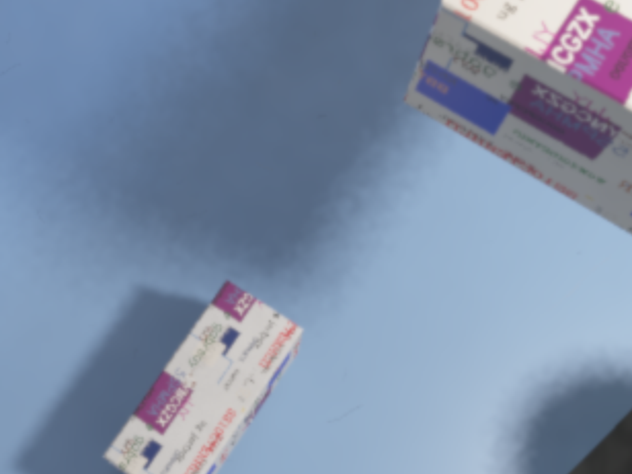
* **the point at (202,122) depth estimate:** 528 mm
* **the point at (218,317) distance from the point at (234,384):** 28 mm
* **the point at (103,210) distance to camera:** 513 mm
